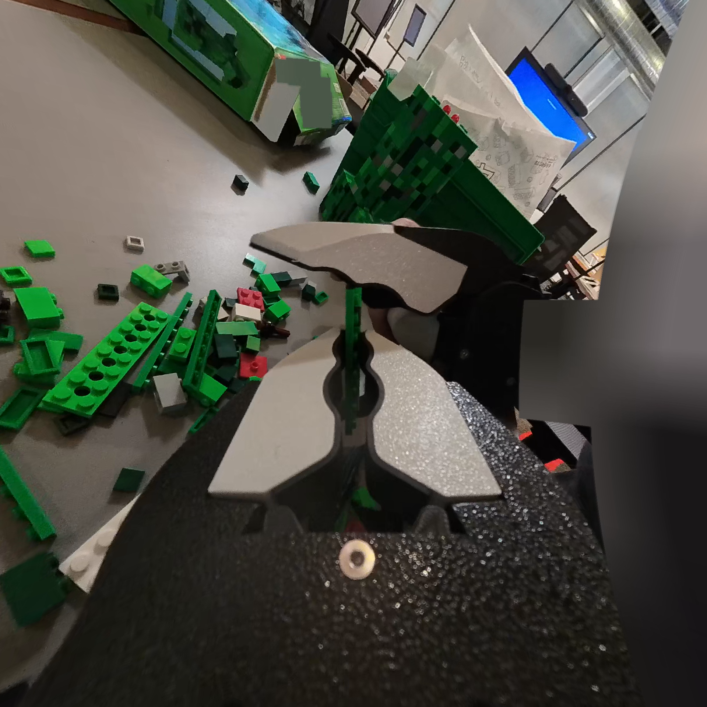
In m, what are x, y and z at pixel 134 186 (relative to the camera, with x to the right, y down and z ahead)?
(-0.146, -0.111, 0.198)

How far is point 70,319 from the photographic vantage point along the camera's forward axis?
0.135 metres

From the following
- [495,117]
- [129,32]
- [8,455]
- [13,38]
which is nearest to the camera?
[8,455]

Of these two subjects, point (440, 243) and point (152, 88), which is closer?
point (440, 243)

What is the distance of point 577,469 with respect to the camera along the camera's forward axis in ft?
0.774

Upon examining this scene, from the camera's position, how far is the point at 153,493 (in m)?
0.063

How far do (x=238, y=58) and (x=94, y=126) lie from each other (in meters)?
0.193

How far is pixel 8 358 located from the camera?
11.5 centimetres

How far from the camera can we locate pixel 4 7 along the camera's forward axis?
0.216 meters

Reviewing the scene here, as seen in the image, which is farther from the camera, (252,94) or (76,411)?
(252,94)

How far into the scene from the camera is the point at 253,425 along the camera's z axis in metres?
0.079

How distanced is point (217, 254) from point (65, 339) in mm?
109

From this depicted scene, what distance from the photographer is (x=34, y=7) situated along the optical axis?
0.235 metres

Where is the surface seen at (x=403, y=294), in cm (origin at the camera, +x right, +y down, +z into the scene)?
(2.2, -2.5, 12.9)

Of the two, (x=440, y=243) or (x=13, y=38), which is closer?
(x=440, y=243)

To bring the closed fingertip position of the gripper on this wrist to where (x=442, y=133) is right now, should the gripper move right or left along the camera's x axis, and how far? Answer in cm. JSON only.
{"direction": "right", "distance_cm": 7.3}

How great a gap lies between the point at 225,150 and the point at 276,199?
65 mm

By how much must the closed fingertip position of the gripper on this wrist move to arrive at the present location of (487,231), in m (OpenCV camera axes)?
(0.180, -0.156, 0.256)

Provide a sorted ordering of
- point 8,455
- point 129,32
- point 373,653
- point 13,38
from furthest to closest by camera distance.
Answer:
point 129,32 → point 13,38 → point 8,455 → point 373,653

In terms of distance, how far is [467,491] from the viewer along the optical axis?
0.210 ft

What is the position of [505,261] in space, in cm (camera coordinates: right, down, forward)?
(7.1, -4.3, 13.9)

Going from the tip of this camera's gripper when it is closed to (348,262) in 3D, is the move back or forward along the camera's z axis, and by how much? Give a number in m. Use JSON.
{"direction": "back", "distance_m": 0.028}

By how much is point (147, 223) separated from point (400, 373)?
0.636 ft

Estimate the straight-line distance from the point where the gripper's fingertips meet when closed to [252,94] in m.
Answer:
0.348

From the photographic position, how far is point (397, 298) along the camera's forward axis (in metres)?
0.140

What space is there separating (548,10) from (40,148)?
7.239 metres

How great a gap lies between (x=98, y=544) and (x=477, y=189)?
1.458ft
